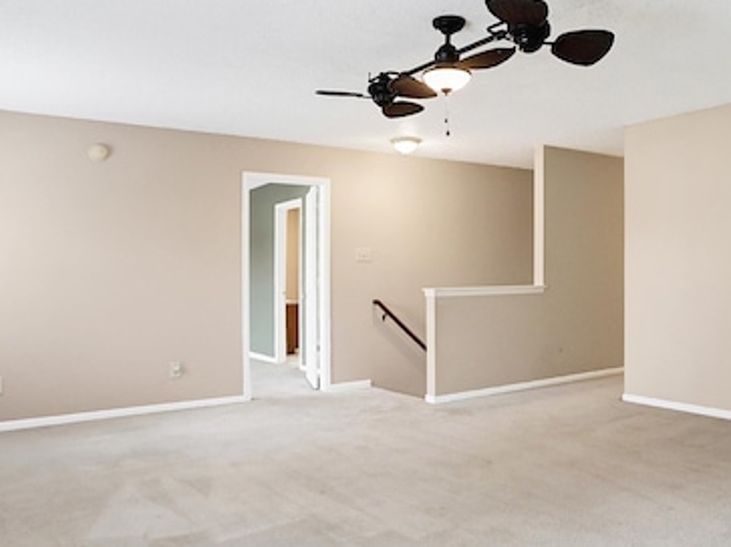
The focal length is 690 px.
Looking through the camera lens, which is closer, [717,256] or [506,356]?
[717,256]

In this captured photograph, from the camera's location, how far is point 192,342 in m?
6.17

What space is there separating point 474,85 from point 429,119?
109 cm

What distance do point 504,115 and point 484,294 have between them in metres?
1.73

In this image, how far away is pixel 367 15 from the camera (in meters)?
3.38

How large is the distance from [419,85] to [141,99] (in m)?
2.45

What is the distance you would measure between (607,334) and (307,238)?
132 inches

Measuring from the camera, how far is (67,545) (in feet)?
10.2

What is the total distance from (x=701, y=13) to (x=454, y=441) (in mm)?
2999

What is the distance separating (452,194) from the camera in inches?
299

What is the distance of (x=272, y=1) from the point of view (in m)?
3.25

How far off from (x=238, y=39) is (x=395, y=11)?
0.94m

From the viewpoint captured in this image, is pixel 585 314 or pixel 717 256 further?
pixel 585 314

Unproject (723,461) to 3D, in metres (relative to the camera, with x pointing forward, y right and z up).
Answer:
(3.90, 2.14, -1.13)

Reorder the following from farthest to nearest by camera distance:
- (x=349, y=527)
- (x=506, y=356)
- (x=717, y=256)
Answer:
(x=506, y=356), (x=717, y=256), (x=349, y=527)

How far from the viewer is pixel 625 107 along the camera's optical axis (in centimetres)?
511

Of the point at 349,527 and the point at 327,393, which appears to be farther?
the point at 327,393

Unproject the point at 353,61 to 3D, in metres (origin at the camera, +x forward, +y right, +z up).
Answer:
(4.12, -0.06, 1.26)

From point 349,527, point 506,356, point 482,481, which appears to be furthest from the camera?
point 506,356

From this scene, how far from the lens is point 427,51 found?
391 centimetres

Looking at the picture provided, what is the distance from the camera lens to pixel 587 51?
2.93m

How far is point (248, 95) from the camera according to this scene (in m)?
4.91

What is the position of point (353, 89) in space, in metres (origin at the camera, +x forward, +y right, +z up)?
(4.73, -0.07, 1.25)
